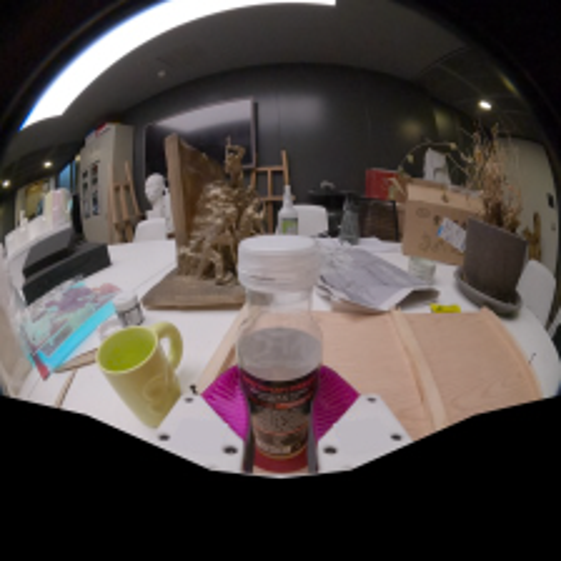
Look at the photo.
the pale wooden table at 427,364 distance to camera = 9.1 inches
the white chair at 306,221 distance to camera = 64.1 inches
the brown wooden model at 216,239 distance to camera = 17.3 inches
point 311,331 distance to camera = 4.3 inches
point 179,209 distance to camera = 18.4 inches
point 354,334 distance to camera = 13.4 inches
